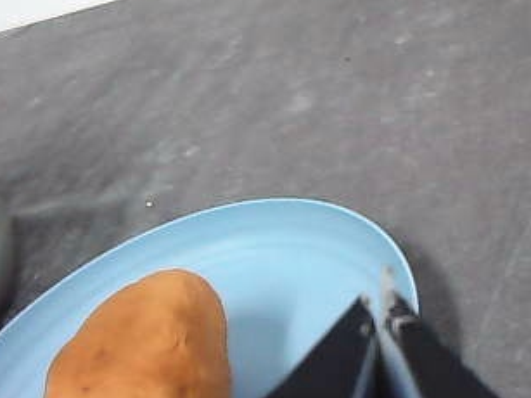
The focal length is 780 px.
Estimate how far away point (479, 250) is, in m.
0.328
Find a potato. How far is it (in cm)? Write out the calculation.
Pixel: (137, 369)
Edge pixels: (51, 365), (229, 365)
Span in the image = 229 - 51 = 178 px
Physical span ~ 5.8 cm
Depth = focal length * physical span / span in the image = 780 * 5.8 / 178 = 25.4 cm
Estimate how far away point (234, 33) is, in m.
0.639
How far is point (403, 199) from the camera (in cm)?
37.5
